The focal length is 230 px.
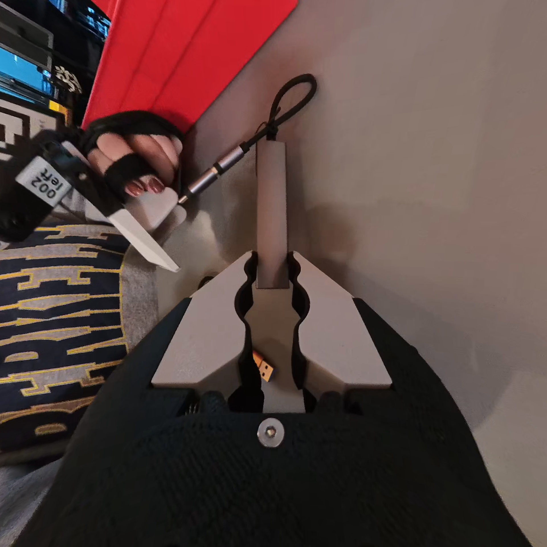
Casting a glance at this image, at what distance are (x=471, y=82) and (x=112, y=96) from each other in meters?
0.302

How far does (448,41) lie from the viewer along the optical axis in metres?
0.113

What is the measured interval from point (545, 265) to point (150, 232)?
9.51 inches

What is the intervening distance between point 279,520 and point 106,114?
356 millimetres

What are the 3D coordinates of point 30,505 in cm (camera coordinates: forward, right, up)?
(22.3, -23.6, -22.5)

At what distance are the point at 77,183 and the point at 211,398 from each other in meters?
0.206

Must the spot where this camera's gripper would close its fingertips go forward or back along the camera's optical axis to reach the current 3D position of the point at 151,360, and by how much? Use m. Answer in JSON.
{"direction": "back", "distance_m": 0.083}

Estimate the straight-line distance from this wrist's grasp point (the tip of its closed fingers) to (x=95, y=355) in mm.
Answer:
290

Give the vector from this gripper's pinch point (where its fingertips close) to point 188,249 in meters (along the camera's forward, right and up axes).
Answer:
(0.141, -0.109, 0.018)

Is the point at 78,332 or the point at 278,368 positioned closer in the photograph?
the point at 278,368

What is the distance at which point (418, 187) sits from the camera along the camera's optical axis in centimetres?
11.9

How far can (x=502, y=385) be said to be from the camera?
9.4 cm

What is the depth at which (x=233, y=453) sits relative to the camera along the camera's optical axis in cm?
4.7

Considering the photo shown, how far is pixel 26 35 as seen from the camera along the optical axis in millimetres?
1508

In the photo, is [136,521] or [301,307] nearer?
[136,521]

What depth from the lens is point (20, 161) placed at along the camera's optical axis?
20.1 cm

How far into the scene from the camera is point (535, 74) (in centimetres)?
9.3

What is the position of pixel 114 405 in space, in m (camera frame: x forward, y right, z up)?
(0.059, -0.041, -0.034)

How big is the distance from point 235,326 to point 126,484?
0.151 feet

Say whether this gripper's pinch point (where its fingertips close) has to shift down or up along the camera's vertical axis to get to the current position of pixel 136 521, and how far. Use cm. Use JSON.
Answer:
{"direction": "down", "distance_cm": 5.6}

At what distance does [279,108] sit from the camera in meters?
0.191

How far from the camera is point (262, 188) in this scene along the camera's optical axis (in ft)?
0.514

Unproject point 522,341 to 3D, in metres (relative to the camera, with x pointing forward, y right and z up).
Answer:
(0.091, 0.099, -0.027)

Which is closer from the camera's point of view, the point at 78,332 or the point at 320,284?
the point at 320,284

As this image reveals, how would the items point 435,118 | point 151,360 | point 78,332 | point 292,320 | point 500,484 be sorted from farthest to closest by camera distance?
point 78,332 > point 292,320 > point 435,118 > point 500,484 > point 151,360

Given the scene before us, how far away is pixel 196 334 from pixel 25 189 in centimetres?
24.9

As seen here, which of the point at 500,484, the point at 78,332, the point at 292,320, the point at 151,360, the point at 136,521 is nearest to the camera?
the point at 136,521
